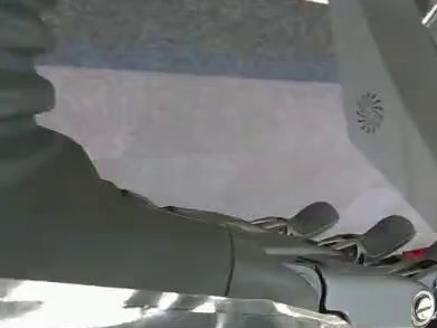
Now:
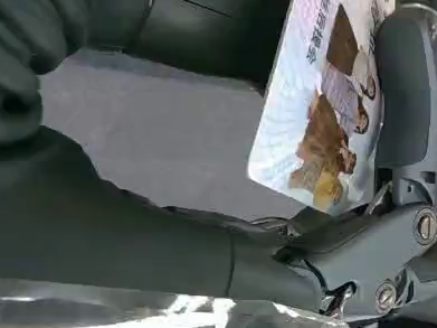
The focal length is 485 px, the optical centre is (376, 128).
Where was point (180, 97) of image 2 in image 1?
[197, 92]
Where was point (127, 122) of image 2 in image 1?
[149, 121]
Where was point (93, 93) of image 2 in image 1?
[112, 95]
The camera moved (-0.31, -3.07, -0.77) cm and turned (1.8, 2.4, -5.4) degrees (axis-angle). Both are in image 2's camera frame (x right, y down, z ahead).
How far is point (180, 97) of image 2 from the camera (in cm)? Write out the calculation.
Match in image 1: (197, 92)
Lens distortion: small
With the camera's turn undone = (197, 92) rotated by (-1.8, -2.4, 5.4) degrees = (178, 89)
Disparity in y = 89 - 97 = -8 px, too small to triangulate
Estimated depth ≈ 169.8 cm
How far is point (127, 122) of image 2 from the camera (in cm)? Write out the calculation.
Match in image 1: (149, 121)
Lens distortion: small
With the camera's turn undone = (149, 121) rotated by (-1.8, -2.4, 5.4) degrees = (125, 113)
Disparity in y = 113 - 122 = -9 px, too small to triangulate
Estimated depth ≈ 172.2 cm
